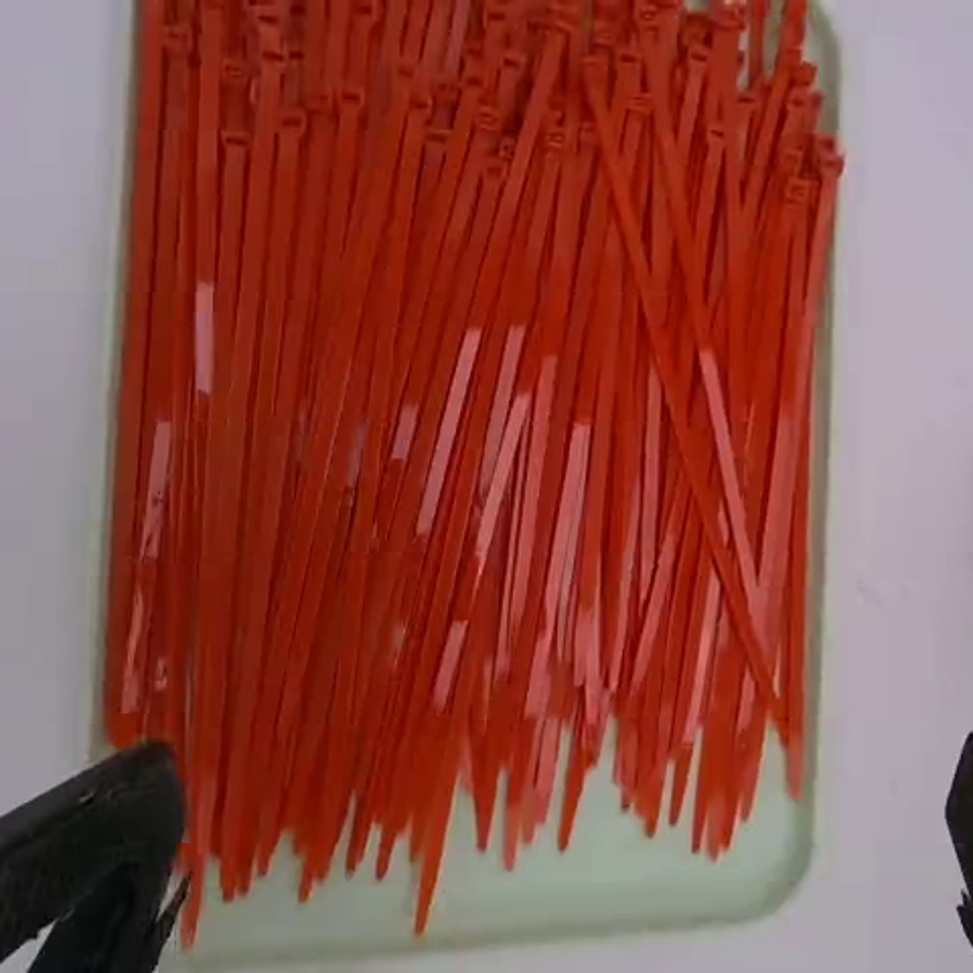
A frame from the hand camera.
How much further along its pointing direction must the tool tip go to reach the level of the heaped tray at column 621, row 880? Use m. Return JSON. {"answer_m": 0.138}
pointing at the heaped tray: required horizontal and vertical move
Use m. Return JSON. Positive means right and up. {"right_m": 0.021, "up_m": -0.196}
